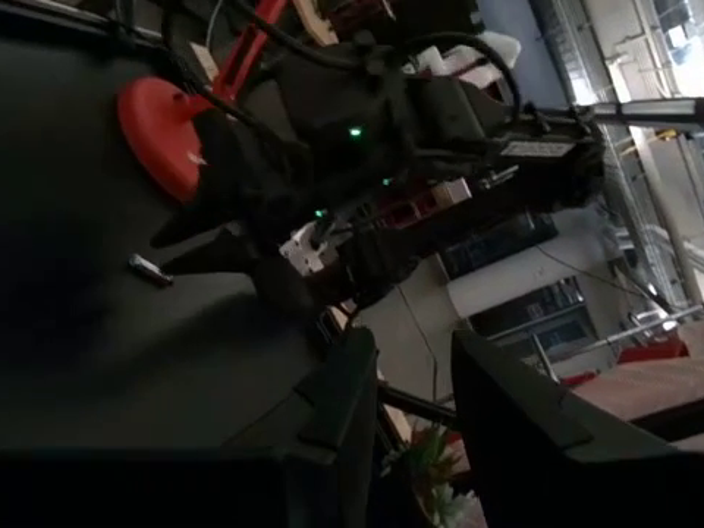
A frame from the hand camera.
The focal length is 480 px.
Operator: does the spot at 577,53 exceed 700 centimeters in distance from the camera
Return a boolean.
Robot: False
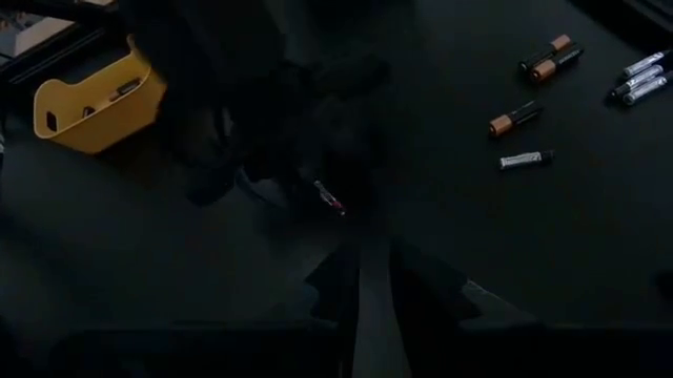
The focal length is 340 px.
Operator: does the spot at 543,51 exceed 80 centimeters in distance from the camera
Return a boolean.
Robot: False
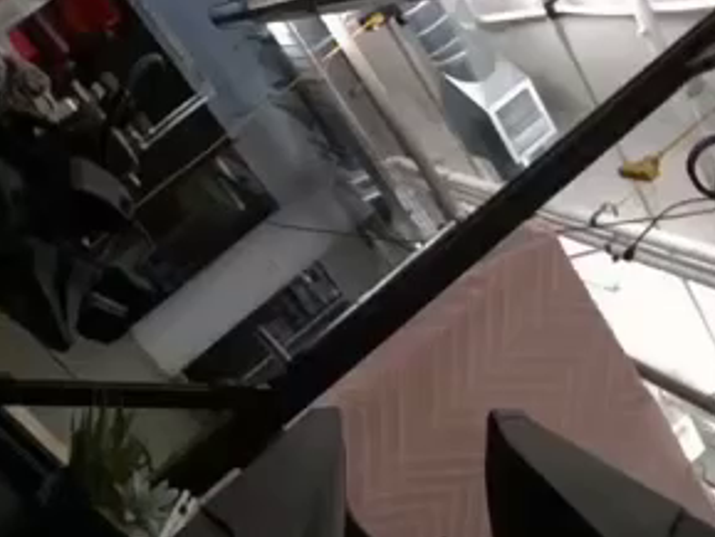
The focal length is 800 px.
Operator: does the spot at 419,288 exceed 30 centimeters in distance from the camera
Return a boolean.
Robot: True
